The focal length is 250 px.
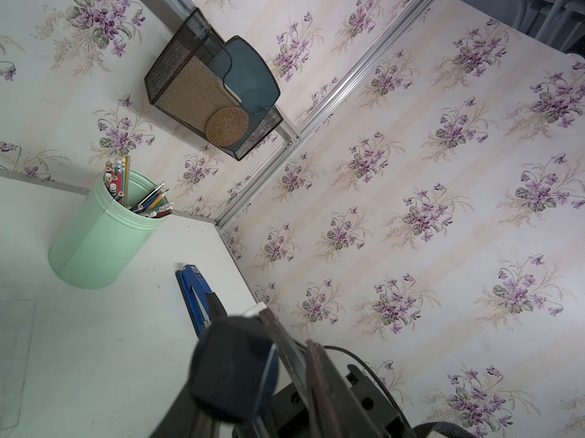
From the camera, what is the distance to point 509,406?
1.862ft

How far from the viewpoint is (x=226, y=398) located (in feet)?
0.211

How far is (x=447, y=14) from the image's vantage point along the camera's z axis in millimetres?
726

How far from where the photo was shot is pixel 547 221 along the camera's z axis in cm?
59.1

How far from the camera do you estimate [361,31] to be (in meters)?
0.696

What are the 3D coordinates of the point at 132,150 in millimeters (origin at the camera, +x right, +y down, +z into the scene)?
(-360, -145, 517)

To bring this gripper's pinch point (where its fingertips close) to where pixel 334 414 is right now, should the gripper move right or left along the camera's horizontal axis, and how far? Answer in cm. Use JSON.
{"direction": "right", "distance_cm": 2.1}

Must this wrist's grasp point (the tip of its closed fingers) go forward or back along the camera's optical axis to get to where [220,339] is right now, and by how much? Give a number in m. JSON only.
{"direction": "back", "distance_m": 0.027}

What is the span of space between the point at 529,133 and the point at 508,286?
13.17 inches

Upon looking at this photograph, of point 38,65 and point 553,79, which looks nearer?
point 38,65

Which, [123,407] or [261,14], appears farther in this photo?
[261,14]

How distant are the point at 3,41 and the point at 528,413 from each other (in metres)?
1.088

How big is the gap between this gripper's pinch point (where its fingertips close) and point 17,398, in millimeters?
329

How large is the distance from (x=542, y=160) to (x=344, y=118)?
1.540ft

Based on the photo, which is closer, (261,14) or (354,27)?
(261,14)

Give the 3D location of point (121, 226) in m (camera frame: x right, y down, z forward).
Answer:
(-0.232, 0.010, 0.311)

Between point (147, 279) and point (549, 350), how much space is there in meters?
0.817

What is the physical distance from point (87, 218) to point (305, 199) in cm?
59.5

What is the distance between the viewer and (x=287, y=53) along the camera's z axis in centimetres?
59.8

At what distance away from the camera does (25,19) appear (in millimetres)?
296

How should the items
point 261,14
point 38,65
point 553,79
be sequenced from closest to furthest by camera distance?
1. point 38,65
2. point 261,14
3. point 553,79

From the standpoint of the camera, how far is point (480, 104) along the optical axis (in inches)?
26.44

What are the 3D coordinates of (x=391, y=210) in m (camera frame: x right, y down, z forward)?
(0.267, -0.023, 0.711)

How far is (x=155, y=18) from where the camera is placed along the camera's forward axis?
0.388 meters

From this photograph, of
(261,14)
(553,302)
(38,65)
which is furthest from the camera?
(553,302)

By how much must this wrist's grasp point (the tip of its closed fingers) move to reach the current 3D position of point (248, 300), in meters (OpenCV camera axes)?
(-0.116, 0.164, 0.580)

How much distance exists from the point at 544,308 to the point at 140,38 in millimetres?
926
